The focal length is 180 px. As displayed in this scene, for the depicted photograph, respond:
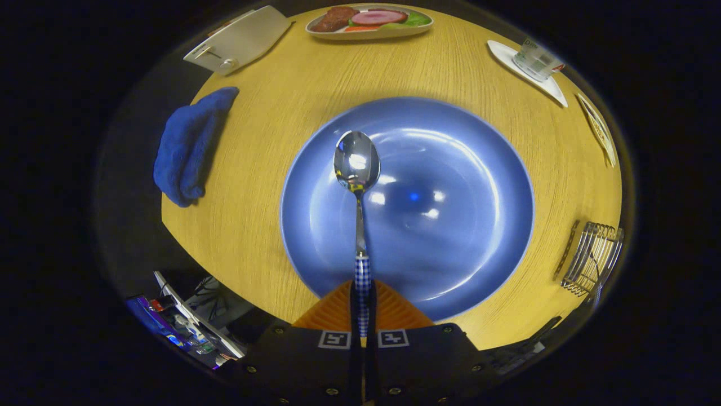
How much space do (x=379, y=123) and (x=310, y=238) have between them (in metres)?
0.124

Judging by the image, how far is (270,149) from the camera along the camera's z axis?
0.556 feet

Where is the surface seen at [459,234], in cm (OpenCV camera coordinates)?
(8.0, 2.4, 14.1)

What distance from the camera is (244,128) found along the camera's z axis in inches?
6.88

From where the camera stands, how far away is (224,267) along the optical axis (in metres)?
0.195

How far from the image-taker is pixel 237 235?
0.604 ft

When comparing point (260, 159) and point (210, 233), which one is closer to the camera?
point (260, 159)

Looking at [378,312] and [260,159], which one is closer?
[378,312]

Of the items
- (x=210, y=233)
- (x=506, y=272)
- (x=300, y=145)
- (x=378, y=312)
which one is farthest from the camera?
(x=210, y=233)

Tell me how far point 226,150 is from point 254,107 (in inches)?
2.93

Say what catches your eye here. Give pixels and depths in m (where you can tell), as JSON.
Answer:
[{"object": "wire cutlery holder", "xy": [595, 256]}, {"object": "white saucer", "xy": [551, 90]}, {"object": "steel spoon", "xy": [357, 170], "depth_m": 0.138}, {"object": "folded blue cloth", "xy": [189, 146]}, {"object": "round blue plate", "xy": [450, 157], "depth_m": 0.135}]

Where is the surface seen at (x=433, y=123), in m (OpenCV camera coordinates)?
(0.056, -0.082, 0.129)

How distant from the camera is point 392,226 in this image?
5.88 inches

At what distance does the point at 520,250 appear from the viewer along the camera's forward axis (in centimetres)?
11.1

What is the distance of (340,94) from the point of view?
15.3 cm

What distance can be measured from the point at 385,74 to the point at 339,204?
167 mm

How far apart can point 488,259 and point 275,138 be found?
9.86 inches

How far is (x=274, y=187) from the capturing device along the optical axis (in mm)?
171
